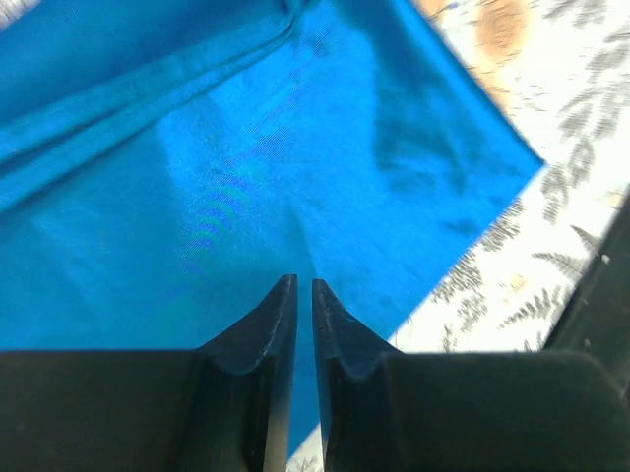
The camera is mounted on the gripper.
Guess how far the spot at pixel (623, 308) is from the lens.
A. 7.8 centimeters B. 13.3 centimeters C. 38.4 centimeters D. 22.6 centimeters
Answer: D
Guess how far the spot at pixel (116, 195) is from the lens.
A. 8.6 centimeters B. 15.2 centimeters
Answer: B
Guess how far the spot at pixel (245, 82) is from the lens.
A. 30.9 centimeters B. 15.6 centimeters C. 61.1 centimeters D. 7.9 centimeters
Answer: B
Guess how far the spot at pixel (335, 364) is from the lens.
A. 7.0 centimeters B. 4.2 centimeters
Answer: A
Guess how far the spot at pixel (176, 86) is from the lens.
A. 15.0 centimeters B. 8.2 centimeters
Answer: A
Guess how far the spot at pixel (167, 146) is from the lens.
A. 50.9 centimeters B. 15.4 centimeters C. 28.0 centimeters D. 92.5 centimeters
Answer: B
